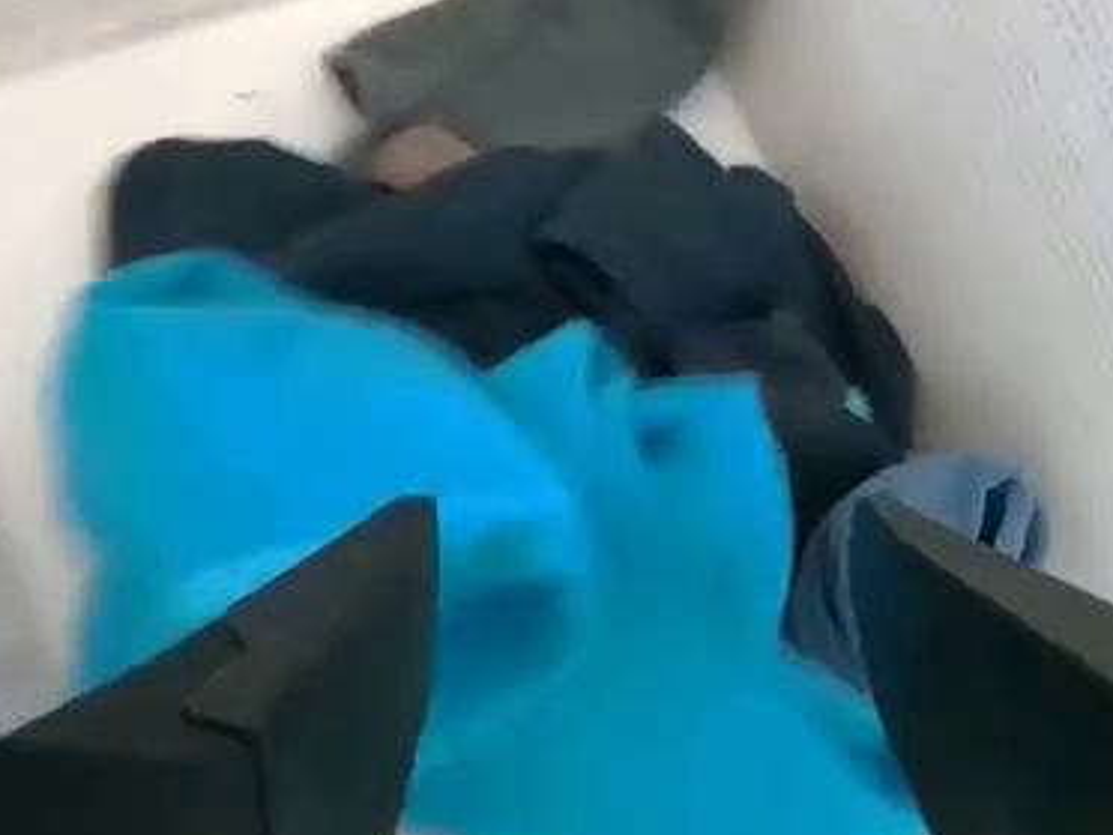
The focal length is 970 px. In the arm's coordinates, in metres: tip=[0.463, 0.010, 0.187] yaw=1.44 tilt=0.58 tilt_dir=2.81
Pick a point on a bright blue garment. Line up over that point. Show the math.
Bright blue garment: pixel (294, 435)
Where the gripper would land: (597, 561)
Error right in the picture ≈ -0.047 m
Error up in the picture ≈ 0.019 m
Picture right, in the arm's axes = (cos(yaw), sin(yaw)) = (cos(1.44), sin(1.44)) = (0.130, 0.991)
Picture up, in the arm's axes = (-sin(yaw), cos(yaw)) = (-0.991, 0.130)
Move = error right * picture right + error up * picture up = -0.047 * (0.130, 0.991) + 0.019 * (-0.991, 0.130) = (-0.025, -0.044) m
Goal = tip + move = (0.463, 0.010) + (-0.025, -0.044) = (0.438, -0.034) m
Distance to move = sqrt((-0.025)^2 + (-0.044)^2) = 0.051 m
Lined up to begin with (within 0.02 m)? 0.051 >= 0.02, so no
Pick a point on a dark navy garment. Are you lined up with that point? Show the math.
Dark navy garment: pixel (593, 255)
Where the gripper would land: (597, 561)
Error right in the picture ≈ 0.011 m
Error up in the picture ≈ 0.074 m
Picture right, in the arm's axes = (cos(yaw), sin(yaw)) = (cos(1.44), sin(1.44)) = (0.130, 0.991)
Picture up, in the arm's axes = (-sin(yaw), cos(yaw)) = (-0.991, 0.130)
Move = error right * picture right + error up * picture up = 0.011 * (0.130, 0.991) + 0.074 * (-0.991, 0.130) = (-0.072, 0.021) m
Goal = tip + move = (0.463, 0.010) + (-0.072, 0.021) = (0.391, 0.031) m
Distance to move = sqrt((-0.072)^2 + 0.021^2) = 0.075 m
Lined up (within 0.02 m)? 0.075 >= 0.02, so no
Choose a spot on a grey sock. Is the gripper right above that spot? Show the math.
Grey sock: pixel (563, 16)
Where the gripper would land: (597, 561)
Error right in the picture ≈ 0.012 m, after correcting for the viewing angle (in raw pixels, the point is left of the landing spot)
Error up in the picture ≈ 0.176 m
Picture right, in the arm's axes = (cos(yaw), sin(yaw)) = (cos(1.44), sin(1.44)) = (0.130, 0.991)
Picture up, in the arm's axes = (-sin(yaw), cos(yaw)) = (-0.991, 0.130)
Move = error right * picture right + error up * picture up = 0.012 * (0.130, 0.991) + 0.176 * (-0.991, 0.130) = (-0.173, 0.035) m
Goal = tip + move = (0.463, 0.010) + (-0.173, 0.035) = (0.290, 0.045) m
Distance to move = sqrt((-0.173)^2 + 0.035^2) = 0.177 m
Lined up (within 0.02 m)? 0.177 >= 0.02, so no
